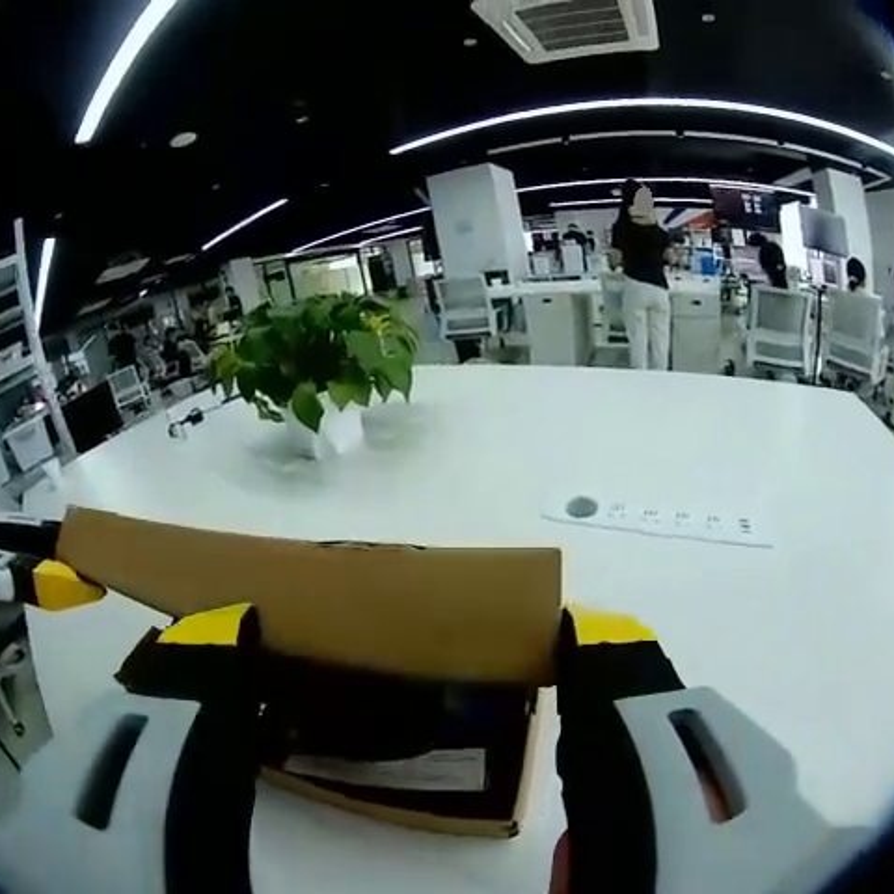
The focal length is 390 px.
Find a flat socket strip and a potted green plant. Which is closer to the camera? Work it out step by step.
Flat socket strip: pixel (656, 513), depth ≈ 38.7 cm
Potted green plant: pixel (313, 364), depth ≈ 59.2 cm
Compare the depths: 38.7 < 59.2
Closer: flat socket strip
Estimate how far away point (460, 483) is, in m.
0.543
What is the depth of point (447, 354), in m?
3.969
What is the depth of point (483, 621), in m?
0.095
